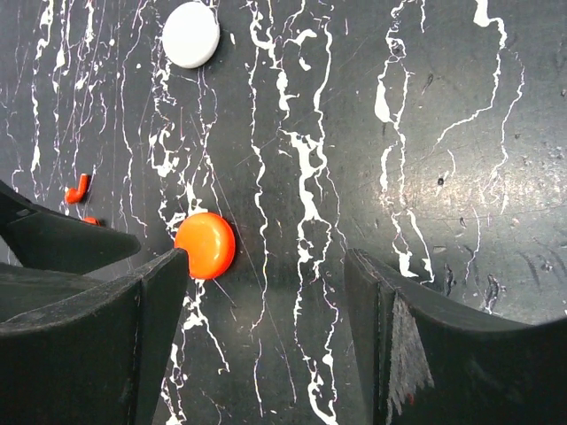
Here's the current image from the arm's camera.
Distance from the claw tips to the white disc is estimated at twenty-one centimetres.
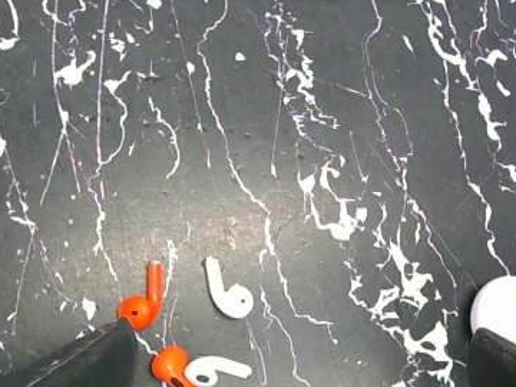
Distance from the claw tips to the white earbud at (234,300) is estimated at thirteen centimetres.
